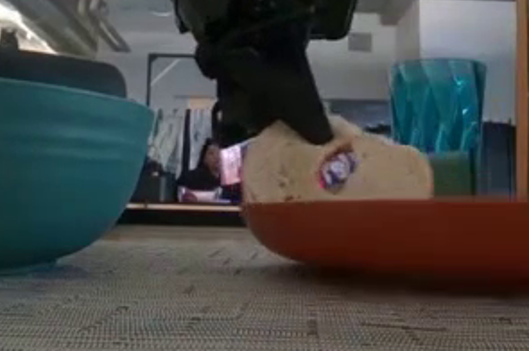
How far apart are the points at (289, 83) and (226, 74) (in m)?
0.062
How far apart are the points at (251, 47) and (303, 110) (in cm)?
4.8
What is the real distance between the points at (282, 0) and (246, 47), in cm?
3.5
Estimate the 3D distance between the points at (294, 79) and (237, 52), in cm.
3.6
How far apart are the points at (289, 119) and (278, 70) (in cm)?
2.9
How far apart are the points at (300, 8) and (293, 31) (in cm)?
1.5
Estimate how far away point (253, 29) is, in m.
0.326
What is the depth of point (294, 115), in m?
0.325
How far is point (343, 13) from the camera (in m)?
0.396
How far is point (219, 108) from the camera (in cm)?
41.6
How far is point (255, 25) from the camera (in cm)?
32.5
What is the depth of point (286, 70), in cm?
33.7
